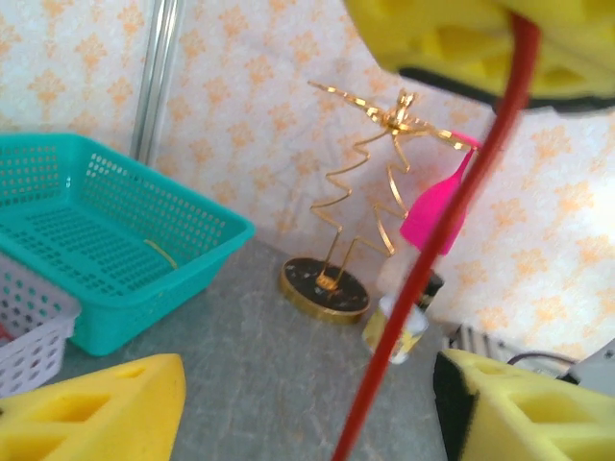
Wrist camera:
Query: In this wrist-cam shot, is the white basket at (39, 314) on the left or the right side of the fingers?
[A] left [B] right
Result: A
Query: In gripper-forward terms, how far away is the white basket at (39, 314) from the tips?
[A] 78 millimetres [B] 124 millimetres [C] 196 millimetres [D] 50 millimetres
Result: C
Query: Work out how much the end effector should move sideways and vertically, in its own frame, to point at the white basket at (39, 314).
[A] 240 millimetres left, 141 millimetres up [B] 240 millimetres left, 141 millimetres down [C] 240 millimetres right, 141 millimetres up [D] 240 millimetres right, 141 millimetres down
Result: B
